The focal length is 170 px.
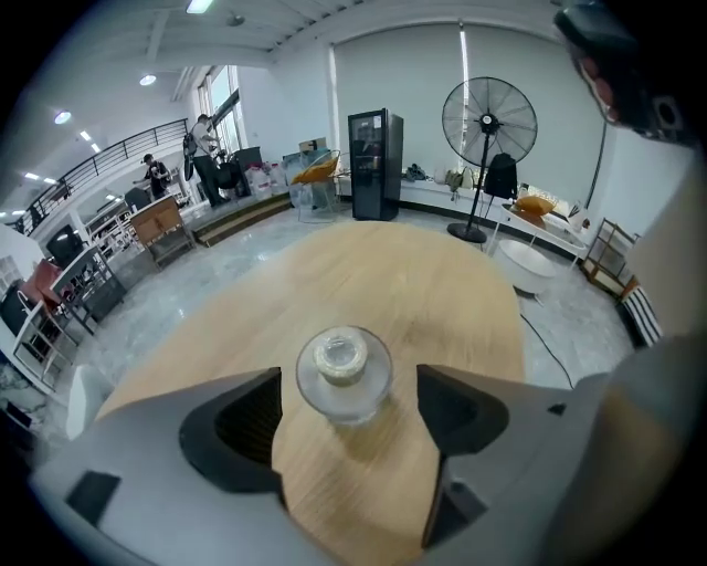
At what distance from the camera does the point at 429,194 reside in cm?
189.2

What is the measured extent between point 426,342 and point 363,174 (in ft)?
5.634

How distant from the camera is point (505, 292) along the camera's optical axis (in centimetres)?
25.1

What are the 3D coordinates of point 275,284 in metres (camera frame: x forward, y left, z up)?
(0.295, 0.145, -0.003)

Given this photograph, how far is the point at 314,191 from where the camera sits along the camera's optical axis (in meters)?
2.226

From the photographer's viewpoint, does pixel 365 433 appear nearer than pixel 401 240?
Yes

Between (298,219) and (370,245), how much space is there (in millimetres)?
1972

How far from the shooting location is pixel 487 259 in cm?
33.3

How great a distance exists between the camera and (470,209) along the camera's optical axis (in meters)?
1.719

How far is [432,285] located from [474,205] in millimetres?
1677

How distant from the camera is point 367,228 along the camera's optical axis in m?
0.465

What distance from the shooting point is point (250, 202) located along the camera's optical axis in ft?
7.670

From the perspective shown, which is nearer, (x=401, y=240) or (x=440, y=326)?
(x=440, y=326)

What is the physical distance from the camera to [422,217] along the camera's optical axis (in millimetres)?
1909

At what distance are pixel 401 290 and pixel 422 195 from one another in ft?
7.232

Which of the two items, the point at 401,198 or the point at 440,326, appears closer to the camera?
the point at 440,326

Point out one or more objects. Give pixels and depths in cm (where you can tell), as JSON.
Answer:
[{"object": "glass jar", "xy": [345, 374]}, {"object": "wooden worktop", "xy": [432, 289], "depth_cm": 26.9}]

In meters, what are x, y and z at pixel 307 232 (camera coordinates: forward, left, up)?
(1.692, 0.483, 0.533)
